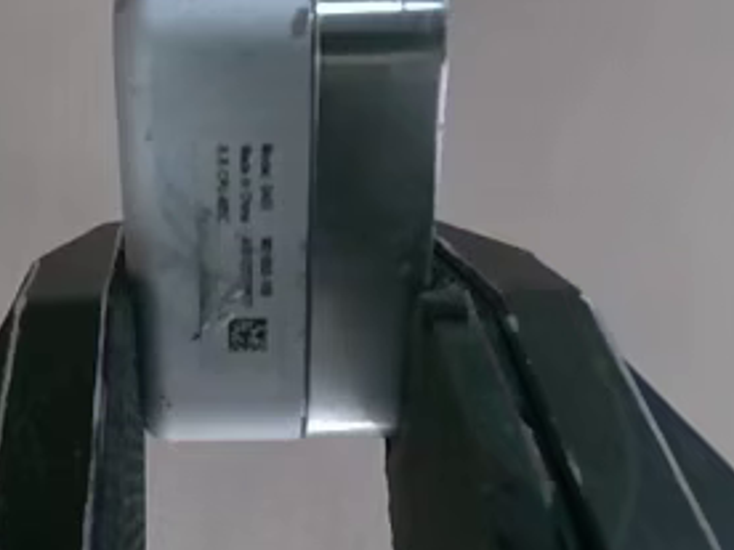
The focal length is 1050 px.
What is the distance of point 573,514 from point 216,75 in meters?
0.036

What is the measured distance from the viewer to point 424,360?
7.9 cm

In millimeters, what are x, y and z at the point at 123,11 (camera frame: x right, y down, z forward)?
(-17, -18, 71)

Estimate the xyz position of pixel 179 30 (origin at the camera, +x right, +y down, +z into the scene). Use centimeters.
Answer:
(-1.3, -1.7, 7.0)

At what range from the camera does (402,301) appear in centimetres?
8.2

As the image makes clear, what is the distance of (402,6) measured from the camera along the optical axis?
7.3cm

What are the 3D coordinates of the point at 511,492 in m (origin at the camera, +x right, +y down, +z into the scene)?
(0.008, 0.013, 0.066)

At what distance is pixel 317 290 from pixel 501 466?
2.0cm

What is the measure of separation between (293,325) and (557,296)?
1.9 centimetres

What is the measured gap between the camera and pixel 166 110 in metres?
0.073

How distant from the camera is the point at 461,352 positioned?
74mm

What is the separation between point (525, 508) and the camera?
65 millimetres

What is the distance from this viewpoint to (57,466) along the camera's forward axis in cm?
6.2

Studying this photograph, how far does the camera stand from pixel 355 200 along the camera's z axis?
0.077 meters

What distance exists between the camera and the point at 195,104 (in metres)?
0.073

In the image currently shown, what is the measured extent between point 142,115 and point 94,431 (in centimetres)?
2.3
